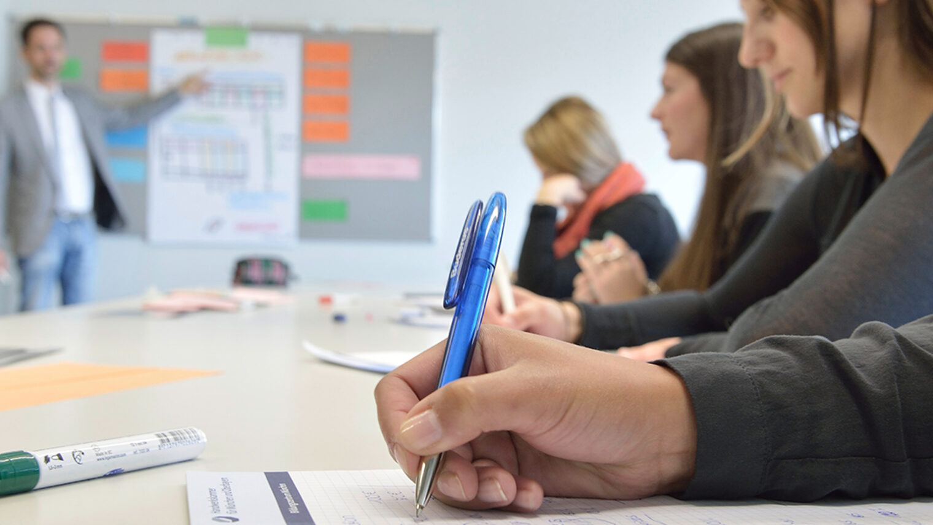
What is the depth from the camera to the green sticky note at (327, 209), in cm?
370.7
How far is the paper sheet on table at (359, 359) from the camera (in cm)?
81.3
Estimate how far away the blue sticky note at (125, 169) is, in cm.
367.6
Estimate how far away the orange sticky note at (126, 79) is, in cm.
367.2
